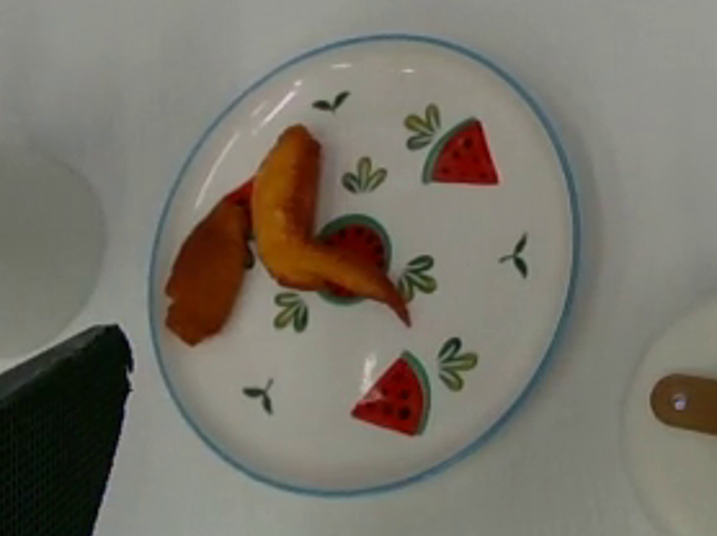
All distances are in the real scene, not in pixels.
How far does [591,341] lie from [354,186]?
0.130 m

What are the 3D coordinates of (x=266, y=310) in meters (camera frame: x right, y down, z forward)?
(-0.040, 0.019, 0.464)

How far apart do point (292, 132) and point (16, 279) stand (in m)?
0.145

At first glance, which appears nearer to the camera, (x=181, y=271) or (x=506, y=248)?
(x=506, y=248)

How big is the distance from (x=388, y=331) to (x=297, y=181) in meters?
0.077

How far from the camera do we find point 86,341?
5.52 inches

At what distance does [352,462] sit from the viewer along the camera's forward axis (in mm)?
426

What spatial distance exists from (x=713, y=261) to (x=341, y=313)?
159 mm

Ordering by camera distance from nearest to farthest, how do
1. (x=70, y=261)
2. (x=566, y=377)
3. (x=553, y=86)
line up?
1. (x=566, y=377)
2. (x=553, y=86)
3. (x=70, y=261)

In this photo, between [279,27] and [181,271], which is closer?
[181,271]

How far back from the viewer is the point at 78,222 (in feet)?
1.687

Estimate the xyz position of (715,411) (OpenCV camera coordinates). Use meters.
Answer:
(0.126, 0.050, 0.349)

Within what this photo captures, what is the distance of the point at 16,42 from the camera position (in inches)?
23.31

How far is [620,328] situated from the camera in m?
0.397

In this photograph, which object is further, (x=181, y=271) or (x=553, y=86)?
(x=181, y=271)

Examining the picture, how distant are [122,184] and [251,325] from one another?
0.393 feet

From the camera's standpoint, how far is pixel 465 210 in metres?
0.433

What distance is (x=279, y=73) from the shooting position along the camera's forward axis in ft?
1.579

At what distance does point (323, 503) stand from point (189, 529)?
6.7 cm

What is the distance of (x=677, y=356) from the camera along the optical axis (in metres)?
0.367

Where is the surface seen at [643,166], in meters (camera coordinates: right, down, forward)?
(0.118, -0.042, 0.410)

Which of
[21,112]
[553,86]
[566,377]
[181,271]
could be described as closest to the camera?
[566,377]

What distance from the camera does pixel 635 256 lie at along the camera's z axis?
15.82 inches
